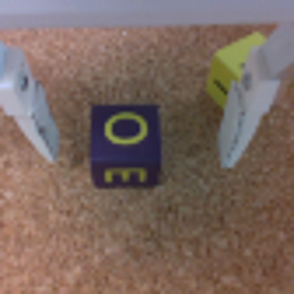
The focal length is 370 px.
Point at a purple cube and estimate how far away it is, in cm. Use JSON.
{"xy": [127, 145], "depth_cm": 18.0}
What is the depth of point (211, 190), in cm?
20.5
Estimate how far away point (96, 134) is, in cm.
18.1
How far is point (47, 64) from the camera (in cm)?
24.5
